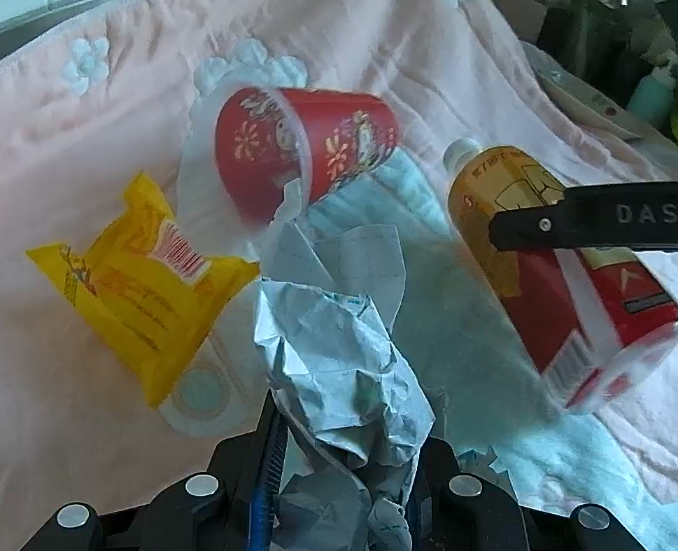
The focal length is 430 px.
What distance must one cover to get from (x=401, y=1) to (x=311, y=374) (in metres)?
0.397

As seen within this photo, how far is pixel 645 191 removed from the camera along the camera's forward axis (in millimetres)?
110

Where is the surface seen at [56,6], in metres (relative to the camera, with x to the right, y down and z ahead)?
(-0.196, -0.191, 0.209)

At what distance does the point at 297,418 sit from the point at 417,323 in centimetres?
13.9

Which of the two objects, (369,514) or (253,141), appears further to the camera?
(253,141)

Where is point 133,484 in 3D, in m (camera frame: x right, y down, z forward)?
(-0.081, 0.081, 0.141)

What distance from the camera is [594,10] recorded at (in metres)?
0.520

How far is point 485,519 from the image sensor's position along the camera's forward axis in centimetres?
6.3

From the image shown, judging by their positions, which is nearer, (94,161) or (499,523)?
(499,523)

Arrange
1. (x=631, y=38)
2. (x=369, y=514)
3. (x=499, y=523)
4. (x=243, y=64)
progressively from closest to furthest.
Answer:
1. (x=499, y=523)
2. (x=369, y=514)
3. (x=243, y=64)
4. (x=631, y=38)

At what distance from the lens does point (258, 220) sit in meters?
0.245

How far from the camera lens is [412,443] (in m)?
0.085

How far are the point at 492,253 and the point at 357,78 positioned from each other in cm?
22.6

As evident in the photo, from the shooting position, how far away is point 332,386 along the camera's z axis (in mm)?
89

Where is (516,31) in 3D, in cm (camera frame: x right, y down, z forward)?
(28.9, -40.2, 58.2)

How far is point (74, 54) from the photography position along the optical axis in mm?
219

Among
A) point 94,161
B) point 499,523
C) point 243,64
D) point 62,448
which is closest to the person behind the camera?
point 499,523

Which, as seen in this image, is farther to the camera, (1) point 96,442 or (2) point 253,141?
(2) point 253,141

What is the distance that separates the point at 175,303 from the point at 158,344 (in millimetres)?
17

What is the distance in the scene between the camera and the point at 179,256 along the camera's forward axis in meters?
0.171

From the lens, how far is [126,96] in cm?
27.3

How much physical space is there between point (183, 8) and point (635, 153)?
495mm

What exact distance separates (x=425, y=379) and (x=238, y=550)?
149mm
